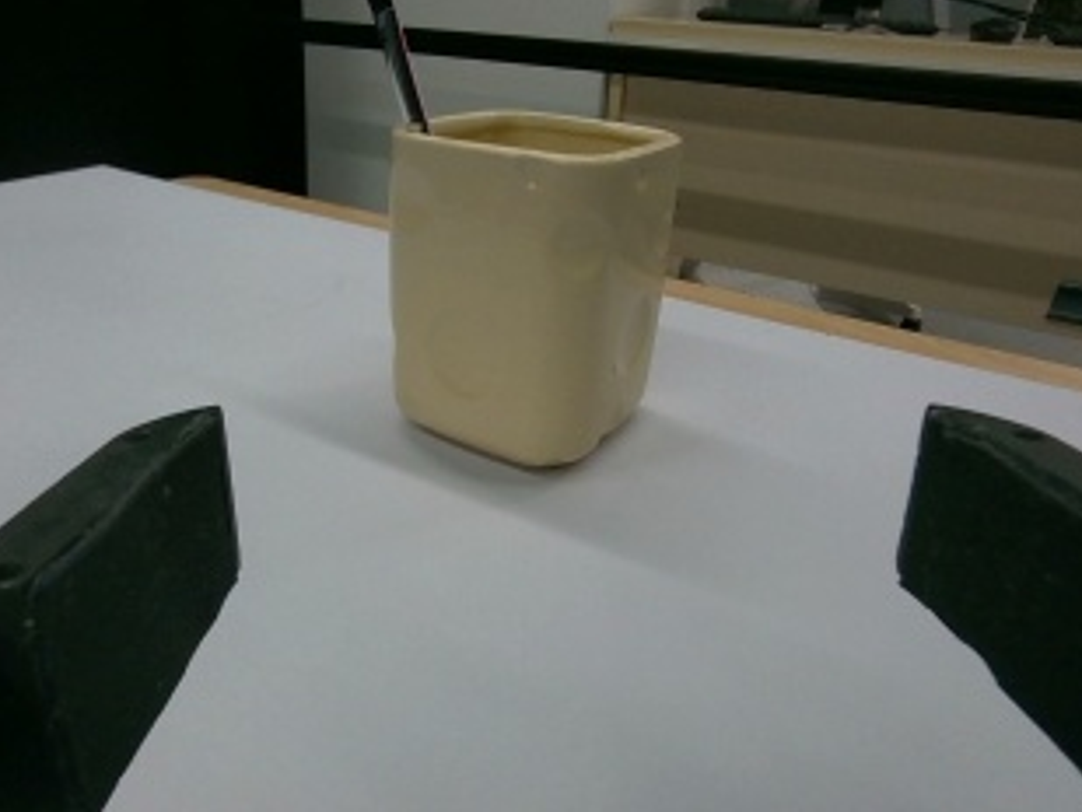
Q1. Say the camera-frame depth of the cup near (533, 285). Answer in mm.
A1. 230

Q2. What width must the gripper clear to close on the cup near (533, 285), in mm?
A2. 93

